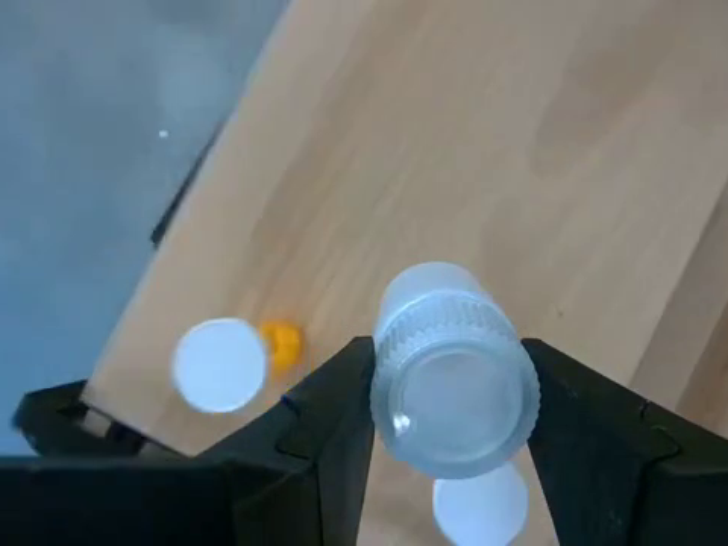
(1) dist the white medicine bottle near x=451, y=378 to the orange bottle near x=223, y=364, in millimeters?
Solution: Approximately 79 millimeters.
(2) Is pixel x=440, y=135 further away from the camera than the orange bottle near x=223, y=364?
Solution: Yes.
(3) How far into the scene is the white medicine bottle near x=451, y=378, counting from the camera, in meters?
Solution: The depth is 0.088 meters.
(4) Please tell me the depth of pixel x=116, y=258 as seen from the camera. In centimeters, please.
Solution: I'd say 124.8 centimeters.
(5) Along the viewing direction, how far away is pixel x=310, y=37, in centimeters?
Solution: Looks like 21.0 centimeters.
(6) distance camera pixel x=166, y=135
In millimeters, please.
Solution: The depth is 1243 millimeters.
